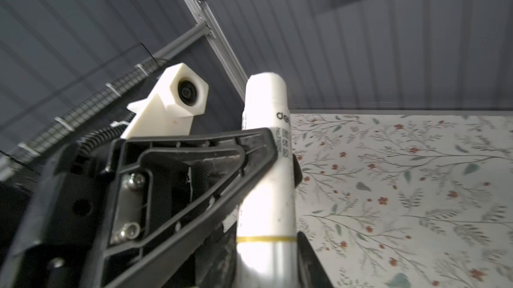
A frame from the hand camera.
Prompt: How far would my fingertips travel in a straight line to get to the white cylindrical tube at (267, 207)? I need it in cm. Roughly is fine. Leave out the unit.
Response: 3

